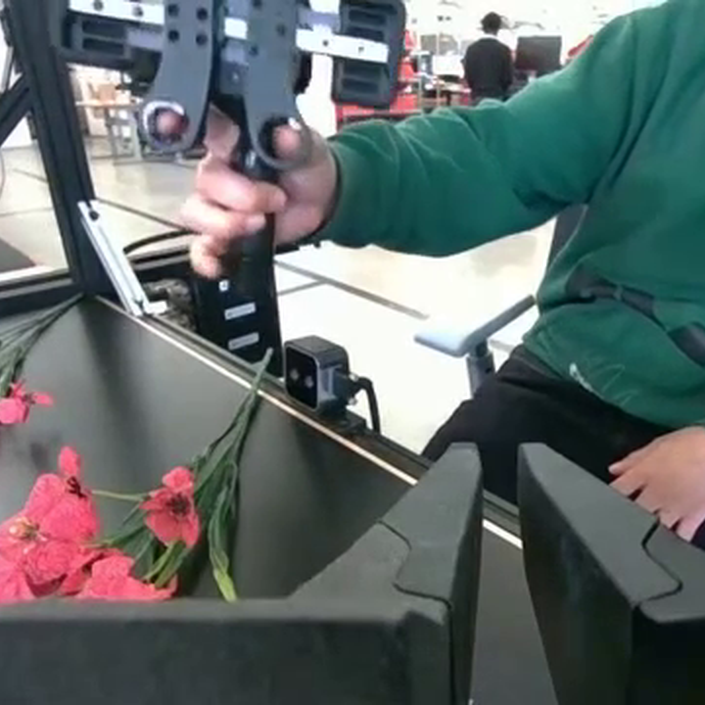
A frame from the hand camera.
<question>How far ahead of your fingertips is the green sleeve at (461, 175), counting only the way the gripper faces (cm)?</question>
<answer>44.0</answer>
